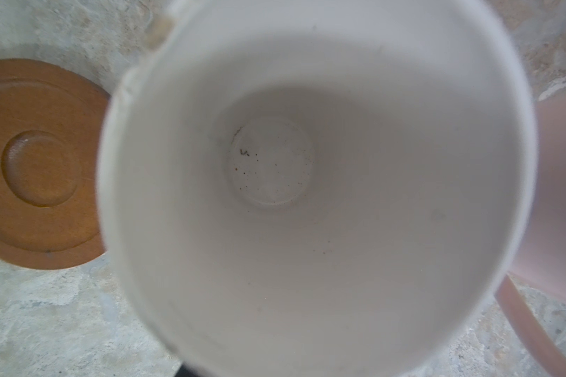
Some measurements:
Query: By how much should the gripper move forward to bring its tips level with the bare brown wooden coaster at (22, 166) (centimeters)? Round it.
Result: Roughly 6 cm ahead of the tips.
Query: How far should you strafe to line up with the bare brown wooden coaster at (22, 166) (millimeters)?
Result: I'd say 142 mm to the left.
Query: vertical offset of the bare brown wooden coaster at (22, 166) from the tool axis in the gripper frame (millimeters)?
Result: Shift 35 mm up.
